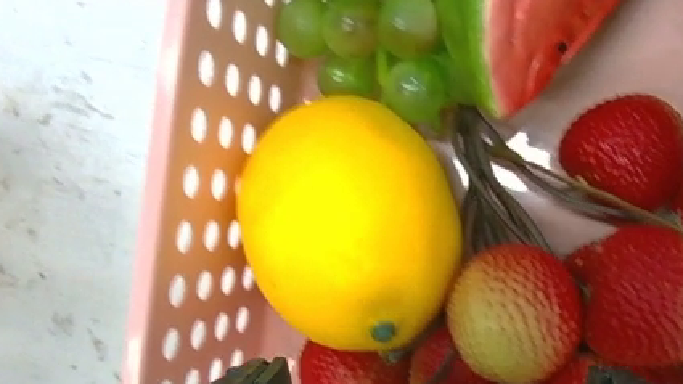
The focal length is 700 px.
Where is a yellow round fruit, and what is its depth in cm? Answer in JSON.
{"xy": [346, 204], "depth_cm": 17.7}
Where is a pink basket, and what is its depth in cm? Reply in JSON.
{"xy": [204, 322], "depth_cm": 20.7}
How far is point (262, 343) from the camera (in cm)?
25.6
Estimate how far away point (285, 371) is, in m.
0.150
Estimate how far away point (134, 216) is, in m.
0.260
